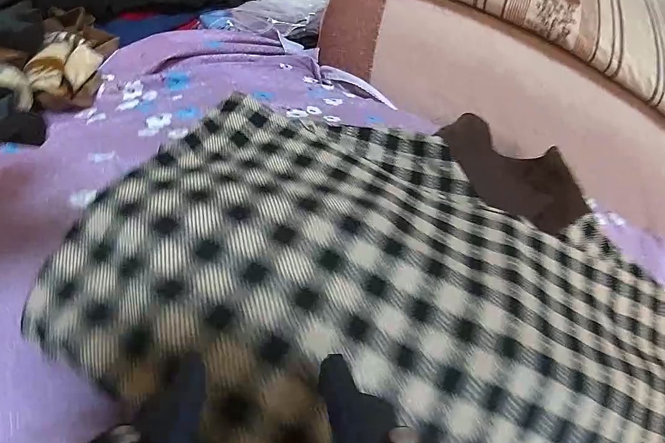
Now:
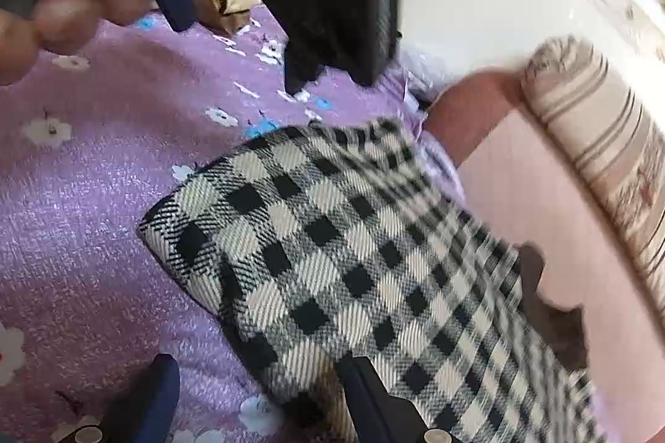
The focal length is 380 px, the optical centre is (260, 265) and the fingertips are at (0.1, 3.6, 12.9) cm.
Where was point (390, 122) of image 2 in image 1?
[231, 100]
